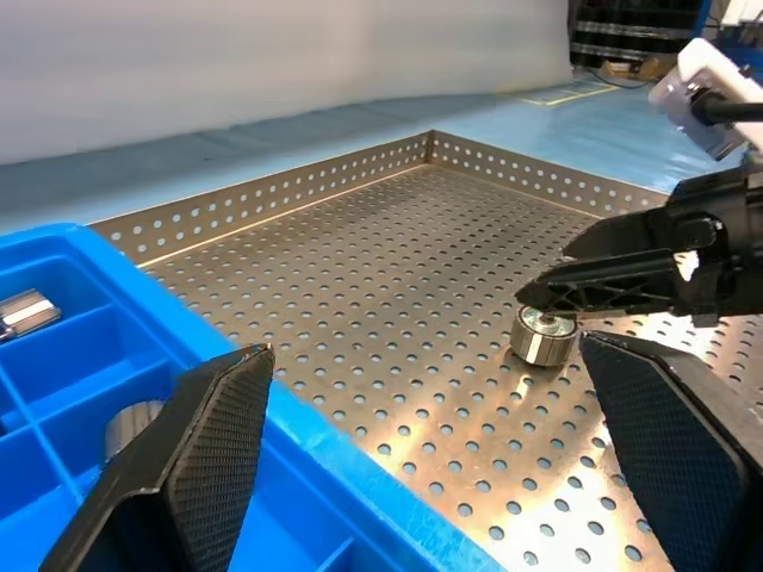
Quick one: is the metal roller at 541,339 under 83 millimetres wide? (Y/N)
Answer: Y
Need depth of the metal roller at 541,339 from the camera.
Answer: 255 millimetres
